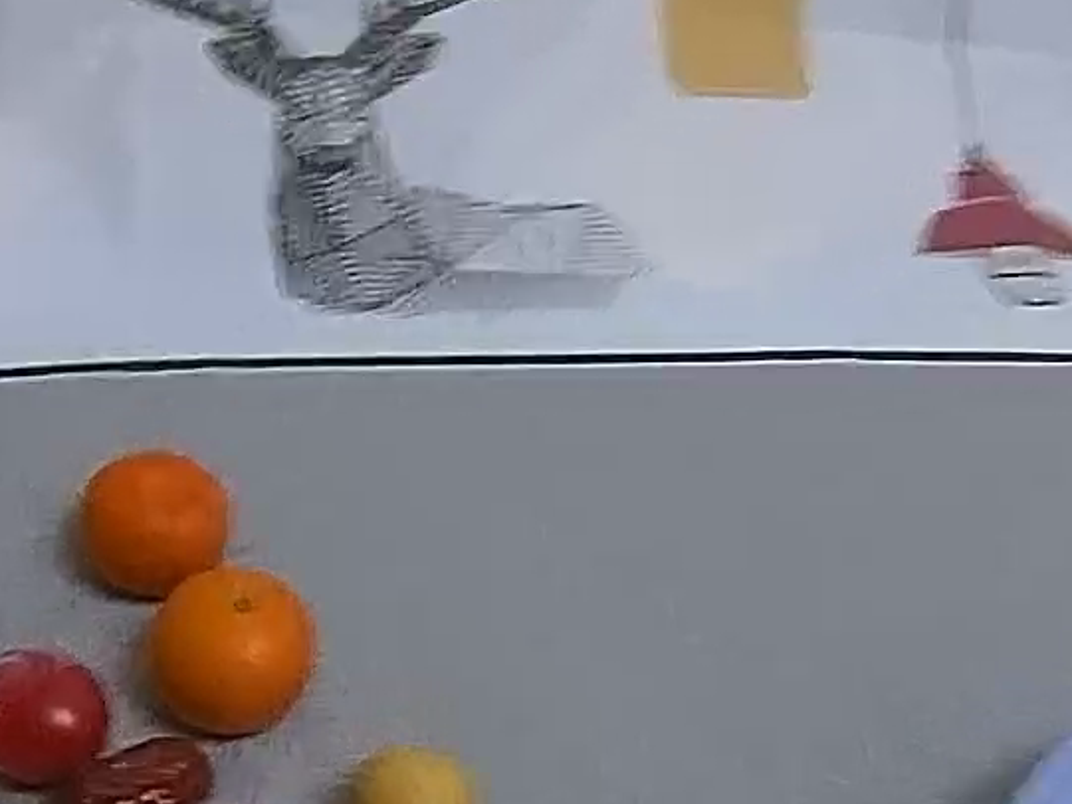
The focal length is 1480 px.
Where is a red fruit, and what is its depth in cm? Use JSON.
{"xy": [34, 717], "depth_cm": 29.9}
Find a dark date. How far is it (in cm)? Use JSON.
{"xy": [133, 797], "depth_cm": 29.6}
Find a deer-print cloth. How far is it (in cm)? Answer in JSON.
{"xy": [704, 70], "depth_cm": 51.6}
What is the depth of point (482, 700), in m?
0.347
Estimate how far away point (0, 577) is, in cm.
35.6
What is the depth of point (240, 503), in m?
0.388
